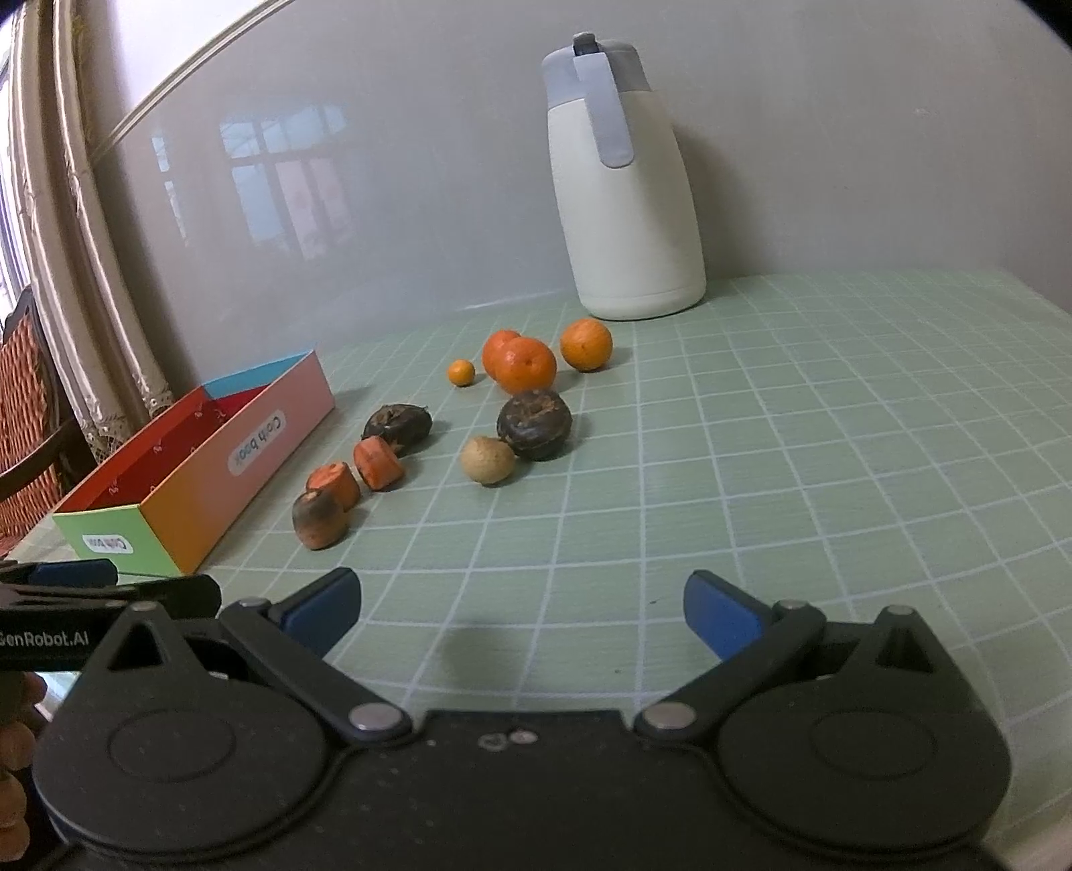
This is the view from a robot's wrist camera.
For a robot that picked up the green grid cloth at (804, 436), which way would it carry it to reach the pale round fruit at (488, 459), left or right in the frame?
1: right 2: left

2: left

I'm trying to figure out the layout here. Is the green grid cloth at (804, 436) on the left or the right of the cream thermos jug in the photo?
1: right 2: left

1: right

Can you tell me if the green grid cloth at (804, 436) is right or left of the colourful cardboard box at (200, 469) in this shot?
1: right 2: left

1: right

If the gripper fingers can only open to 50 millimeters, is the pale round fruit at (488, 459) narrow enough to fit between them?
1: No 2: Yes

2: Yes

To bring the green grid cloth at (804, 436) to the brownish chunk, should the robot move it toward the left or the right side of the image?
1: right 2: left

2: left

